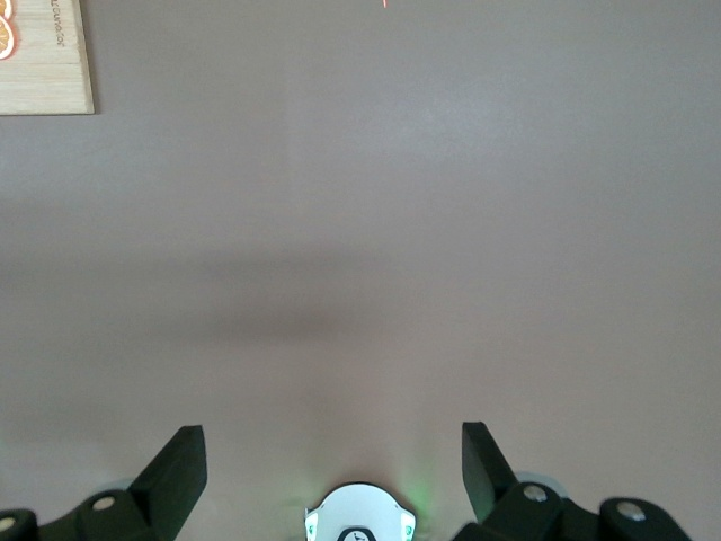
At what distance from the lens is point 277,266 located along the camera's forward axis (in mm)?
663

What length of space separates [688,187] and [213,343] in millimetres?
746

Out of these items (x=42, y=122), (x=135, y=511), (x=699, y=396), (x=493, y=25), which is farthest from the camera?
(x=699, y=396)

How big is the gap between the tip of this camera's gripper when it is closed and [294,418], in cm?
59.2

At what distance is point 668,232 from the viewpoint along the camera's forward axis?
2.073 feet

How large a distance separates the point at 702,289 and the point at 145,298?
2.789ft

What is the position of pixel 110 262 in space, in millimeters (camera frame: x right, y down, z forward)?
(-390, -16, 670)

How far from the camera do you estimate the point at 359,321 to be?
2.222ft

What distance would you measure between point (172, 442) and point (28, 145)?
0.702 metres

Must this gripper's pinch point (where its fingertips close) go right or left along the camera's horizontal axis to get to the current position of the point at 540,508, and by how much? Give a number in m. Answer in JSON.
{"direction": "right", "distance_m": 0.051}

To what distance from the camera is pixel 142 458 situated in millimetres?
743

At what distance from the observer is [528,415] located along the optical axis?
701 mm

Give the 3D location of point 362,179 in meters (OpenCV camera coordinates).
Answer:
(-0.002, -0.134, 0.631)

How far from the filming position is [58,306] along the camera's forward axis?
0.687 meters

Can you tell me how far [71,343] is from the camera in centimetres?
70.1

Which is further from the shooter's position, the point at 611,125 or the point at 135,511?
the point at 611,125

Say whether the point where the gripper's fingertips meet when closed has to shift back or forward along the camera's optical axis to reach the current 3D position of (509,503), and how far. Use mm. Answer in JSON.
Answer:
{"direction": "back", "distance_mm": 61}

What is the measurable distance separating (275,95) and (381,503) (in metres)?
0.660

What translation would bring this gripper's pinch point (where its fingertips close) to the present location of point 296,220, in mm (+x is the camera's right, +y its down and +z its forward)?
(-88, -137, 483)

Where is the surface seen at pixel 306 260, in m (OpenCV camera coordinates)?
(-0.085, -0.017, 0.659)

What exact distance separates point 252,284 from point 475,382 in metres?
0.383

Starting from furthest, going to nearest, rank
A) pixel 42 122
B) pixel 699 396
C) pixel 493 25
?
pixel 699 396 > pixel 42 122 > pixel 493 25

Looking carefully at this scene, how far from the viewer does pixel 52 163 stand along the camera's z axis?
639 millimetres

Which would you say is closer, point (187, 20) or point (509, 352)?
point (187, 20)

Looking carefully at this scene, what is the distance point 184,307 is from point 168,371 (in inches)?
4.54

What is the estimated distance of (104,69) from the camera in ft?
1.997

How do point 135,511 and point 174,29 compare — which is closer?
point 135,511
